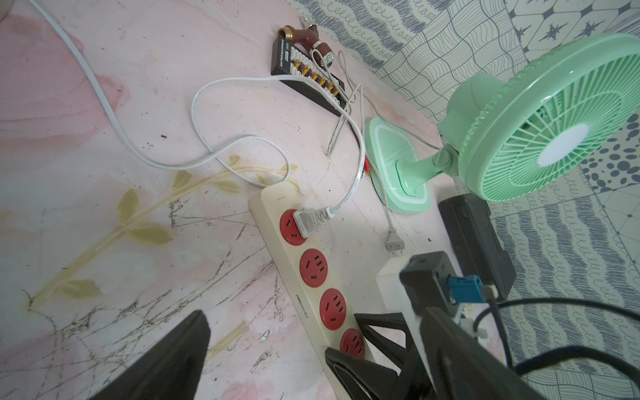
In the left-right direction, the white plug located at (308, 222) is displaced from the claw by 0.8 centimetres left.
From the viewpoint of this photo, the white plug located at (308, 222) is 23.6 centimetres away.
